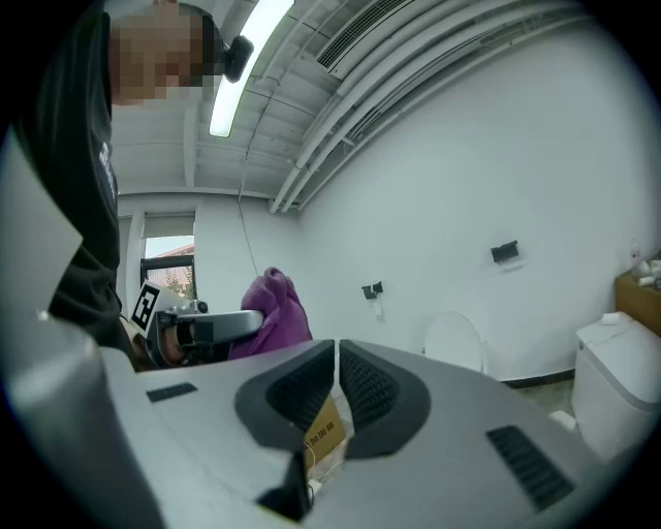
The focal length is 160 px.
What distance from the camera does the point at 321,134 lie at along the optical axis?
1224 mm

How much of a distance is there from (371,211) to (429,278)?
0.84m

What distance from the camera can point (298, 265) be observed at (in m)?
2.27

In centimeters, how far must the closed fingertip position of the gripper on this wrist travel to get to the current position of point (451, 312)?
104.5

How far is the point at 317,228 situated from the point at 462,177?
1.79m

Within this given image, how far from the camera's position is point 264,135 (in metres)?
1.40

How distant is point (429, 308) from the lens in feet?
3.70

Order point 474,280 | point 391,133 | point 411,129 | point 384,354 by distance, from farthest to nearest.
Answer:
1. point 391,133
2. point 411,129
3. point 474,280
4. point 384,354

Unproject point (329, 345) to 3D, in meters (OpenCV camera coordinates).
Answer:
(-0.003, 0.058, 0.100)

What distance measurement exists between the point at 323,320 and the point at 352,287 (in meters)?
0.76

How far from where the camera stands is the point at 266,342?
5.60 inches

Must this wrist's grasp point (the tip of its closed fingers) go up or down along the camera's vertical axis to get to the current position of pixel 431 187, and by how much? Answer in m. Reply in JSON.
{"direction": "up", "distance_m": 0.645}

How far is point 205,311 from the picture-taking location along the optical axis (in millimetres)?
184

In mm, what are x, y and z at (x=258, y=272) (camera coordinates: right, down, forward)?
(-986, 125, 1901)

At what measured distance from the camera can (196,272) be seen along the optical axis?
1.44 metres

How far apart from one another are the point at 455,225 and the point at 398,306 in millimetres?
835

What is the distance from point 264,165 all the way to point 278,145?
372 mm

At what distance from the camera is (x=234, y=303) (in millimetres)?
1608

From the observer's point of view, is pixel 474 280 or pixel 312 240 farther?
pixel 312 240

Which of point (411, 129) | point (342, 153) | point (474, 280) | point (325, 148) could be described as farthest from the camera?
point (342, 153)

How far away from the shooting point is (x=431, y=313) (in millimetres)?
1116

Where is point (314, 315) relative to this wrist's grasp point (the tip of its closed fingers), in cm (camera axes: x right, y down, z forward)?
(-27.5, 69.5, 200.6)

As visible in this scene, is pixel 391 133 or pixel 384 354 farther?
pixel 391 133

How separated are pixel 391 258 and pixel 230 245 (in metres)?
1.92

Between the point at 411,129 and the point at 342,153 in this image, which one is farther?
the point at 342,153

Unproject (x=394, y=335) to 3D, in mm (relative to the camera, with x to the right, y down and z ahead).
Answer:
(580, 709, 1381)

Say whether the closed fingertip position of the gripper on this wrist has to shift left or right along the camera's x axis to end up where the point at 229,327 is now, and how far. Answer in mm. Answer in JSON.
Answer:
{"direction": "left", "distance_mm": 97}
